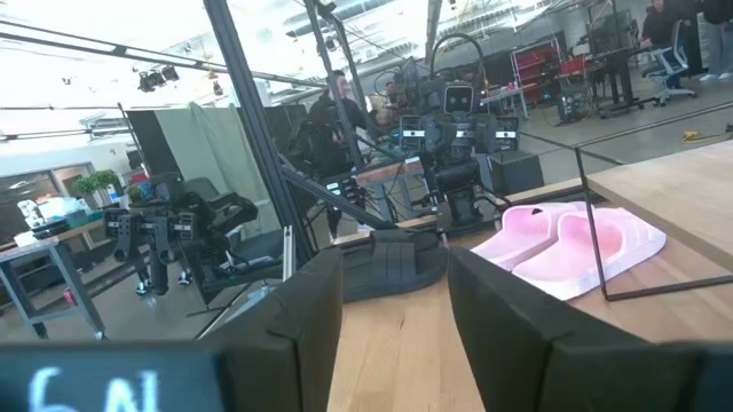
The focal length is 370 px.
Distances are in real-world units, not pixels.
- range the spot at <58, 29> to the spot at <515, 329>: 469 cm
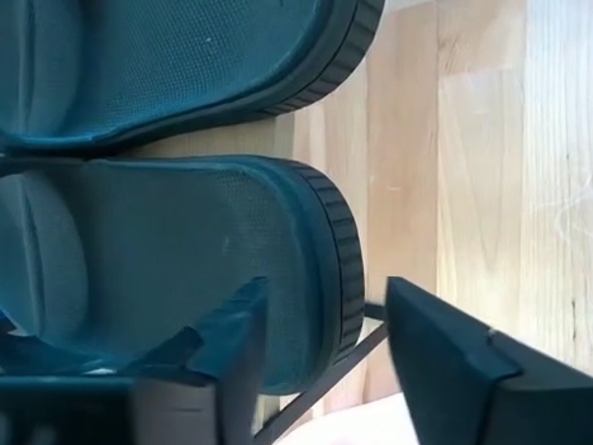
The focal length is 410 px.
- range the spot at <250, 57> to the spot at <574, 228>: 19 cm
